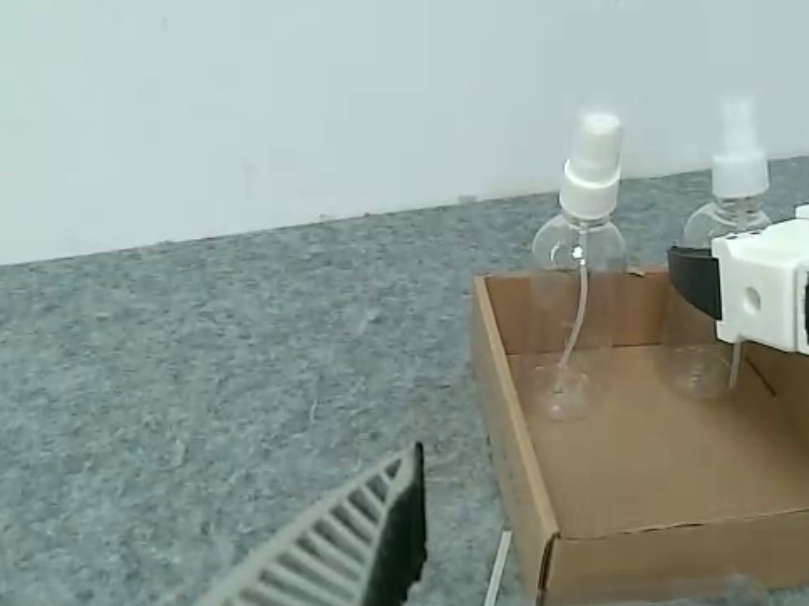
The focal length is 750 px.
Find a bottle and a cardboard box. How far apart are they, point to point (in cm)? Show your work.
Bottle: at (578, 250), depth ≈ 34.3 cm
Cardboard box: at (667, 487), depth ≈ 36.4 cm
Difference across the image ≈ 12.1 cm
Depth difference = 36.4 - 34.3 = 2.1 cm
Straight-line distance = √(difference across the image² + depth difference²) = √(12.1² + 2.1²) = 12.3 cm
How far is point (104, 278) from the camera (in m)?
0.471
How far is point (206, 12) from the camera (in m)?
0.454
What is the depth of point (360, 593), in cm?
9.0
